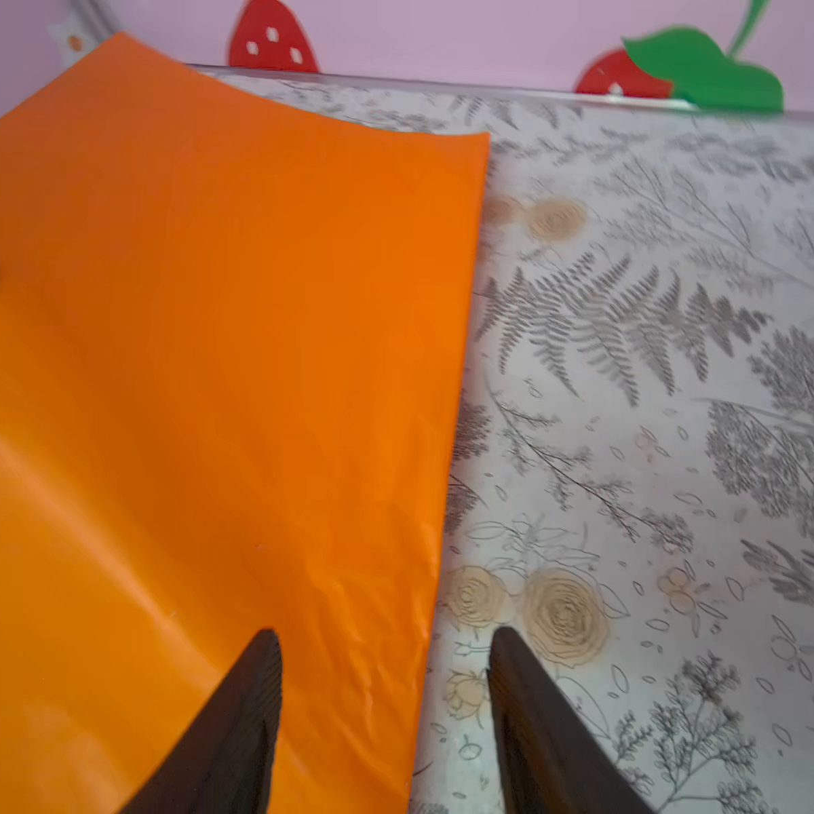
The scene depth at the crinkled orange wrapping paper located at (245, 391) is 9.0in.
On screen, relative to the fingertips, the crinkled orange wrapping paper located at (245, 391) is higher.
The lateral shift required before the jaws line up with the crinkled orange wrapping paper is 2.6in left.
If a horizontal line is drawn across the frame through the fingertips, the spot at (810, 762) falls below it.
